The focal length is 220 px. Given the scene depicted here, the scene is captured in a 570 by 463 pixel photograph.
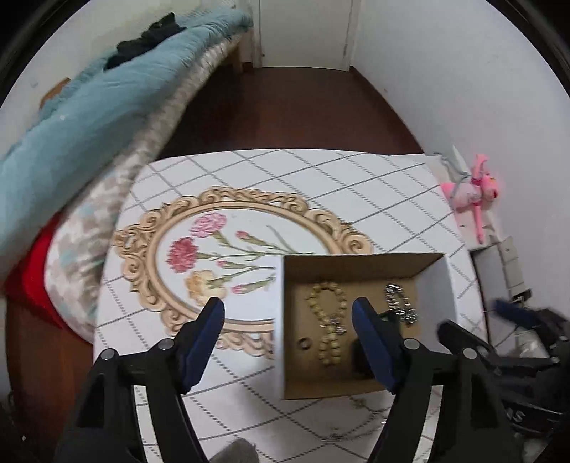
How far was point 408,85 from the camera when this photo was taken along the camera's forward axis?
89.5 cm

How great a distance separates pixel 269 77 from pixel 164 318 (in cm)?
191.9

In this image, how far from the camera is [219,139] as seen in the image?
1.025m

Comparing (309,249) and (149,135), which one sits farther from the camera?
(149,135)

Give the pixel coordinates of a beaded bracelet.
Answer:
(330, 331)

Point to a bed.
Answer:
[89, 106]

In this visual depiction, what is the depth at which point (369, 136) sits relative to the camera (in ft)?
3.580

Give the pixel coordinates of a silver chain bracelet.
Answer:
(401, 306)

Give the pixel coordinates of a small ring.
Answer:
(304, 344)

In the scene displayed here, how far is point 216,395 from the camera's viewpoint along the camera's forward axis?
18.2cm

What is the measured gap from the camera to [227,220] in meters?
0.280

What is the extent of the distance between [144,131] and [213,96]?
1.227m

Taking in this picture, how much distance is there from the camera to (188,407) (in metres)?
0.171

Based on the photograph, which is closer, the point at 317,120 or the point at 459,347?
the point at 459,347

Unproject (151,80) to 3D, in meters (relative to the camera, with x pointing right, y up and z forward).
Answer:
(-0.317, 0.378, 0.330)

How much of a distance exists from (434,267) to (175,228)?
0.329m

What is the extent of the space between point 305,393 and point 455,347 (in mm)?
119

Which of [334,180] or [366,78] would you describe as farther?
[366,78]

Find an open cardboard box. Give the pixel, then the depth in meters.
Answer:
[279,321], 0.157 meters

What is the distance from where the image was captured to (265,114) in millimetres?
1142

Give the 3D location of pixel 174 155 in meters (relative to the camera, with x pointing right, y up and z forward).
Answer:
(-0.586, 0.450, 0.967)

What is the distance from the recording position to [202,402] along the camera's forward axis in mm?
177
